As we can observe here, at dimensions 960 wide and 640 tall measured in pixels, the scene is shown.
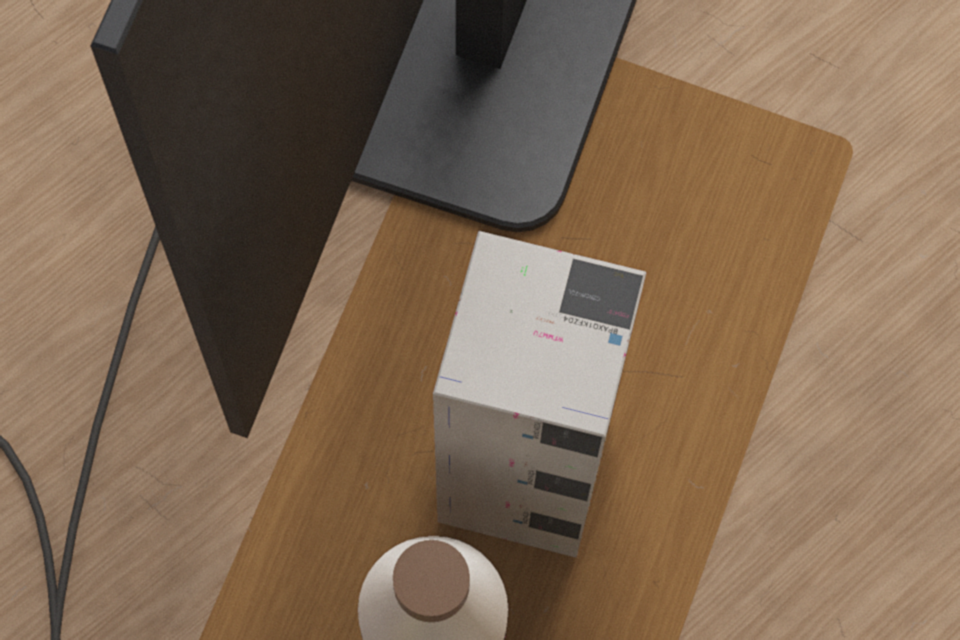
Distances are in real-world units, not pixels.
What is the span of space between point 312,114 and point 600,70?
1.036 feet

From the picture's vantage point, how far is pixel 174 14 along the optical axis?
0.58 meters

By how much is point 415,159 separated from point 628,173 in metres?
0.11

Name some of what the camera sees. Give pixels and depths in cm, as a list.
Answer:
- bottle [433, 594]: 79.4 cm

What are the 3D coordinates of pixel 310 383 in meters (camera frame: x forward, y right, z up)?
(1.033, -0.085, -0.032)

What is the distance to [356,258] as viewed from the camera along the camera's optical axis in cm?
105.6

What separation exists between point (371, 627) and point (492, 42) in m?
0.35

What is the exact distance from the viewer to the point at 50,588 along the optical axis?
3.255ft

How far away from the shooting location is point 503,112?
107.2cm

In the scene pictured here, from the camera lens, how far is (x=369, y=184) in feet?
3.49

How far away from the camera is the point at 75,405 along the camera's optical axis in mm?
1028

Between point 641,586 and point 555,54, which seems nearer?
point 641,586

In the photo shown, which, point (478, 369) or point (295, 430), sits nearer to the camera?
point (478, 369)

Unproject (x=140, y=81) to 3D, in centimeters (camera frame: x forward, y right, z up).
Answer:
(56.8, -9.4, 6.6)

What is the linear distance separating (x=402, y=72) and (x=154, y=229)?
6.02 inches

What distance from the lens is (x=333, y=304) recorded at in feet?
3.44

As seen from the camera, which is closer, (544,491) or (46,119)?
(544,491)

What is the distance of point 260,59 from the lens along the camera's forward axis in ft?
2.27
